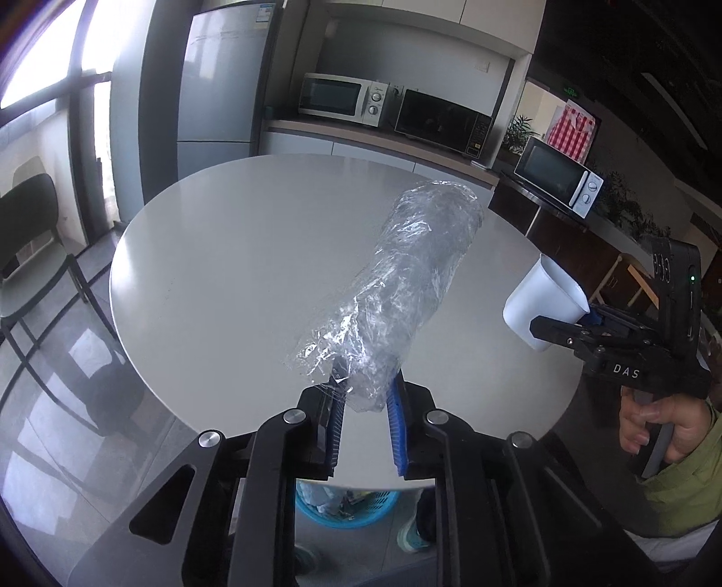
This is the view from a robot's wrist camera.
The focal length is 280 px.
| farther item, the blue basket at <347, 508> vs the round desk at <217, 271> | the blue basket |
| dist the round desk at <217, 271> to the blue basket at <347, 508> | 65.2 centimetres |
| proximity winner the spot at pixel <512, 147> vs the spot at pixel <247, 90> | the spot at pixel <247, 90> |
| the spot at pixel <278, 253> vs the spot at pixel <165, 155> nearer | the spot at pixel <278, 253> |
